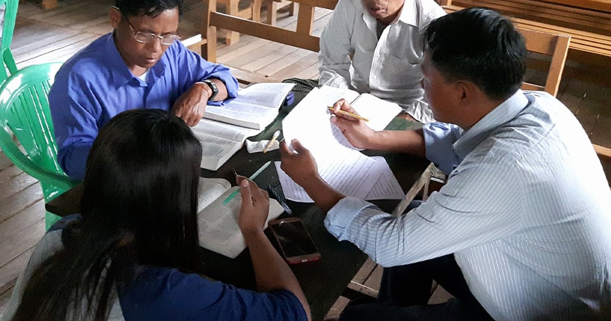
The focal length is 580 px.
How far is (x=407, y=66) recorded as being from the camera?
213 cm

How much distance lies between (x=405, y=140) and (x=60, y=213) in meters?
0.86

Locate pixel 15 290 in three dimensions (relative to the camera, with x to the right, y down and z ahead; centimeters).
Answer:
(-48, 21, 93)

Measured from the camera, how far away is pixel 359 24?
2181 mm

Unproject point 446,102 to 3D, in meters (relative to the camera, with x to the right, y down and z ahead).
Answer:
(0.30, -0.12, 1.24)

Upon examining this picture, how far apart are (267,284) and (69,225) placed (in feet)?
1.12

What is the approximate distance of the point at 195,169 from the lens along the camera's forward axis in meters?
0.92

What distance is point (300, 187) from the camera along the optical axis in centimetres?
132

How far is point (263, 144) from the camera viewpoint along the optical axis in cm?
146

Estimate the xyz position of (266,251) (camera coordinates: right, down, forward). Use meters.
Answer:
(-0.07, 0.16, 1.04)

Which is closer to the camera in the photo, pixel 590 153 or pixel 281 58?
pixel 590 153

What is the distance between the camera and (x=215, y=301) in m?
0.87

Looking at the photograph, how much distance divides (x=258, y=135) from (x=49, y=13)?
161 inches

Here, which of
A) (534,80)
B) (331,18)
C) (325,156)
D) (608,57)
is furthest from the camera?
(534,80)

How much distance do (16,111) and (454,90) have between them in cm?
131

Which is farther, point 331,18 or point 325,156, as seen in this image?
point 331,18

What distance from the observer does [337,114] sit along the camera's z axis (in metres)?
1.57

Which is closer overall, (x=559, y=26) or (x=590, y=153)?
(x=590, y=153)

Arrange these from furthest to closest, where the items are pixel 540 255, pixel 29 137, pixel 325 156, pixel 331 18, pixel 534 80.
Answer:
pixel 534 80, pixel 331 18, pixel 29 137, pixel 325 156, pixel 540 255

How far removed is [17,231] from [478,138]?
1861mm

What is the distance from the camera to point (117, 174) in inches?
33.2

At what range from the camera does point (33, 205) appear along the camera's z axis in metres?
2.44

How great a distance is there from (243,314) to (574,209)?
0.67m
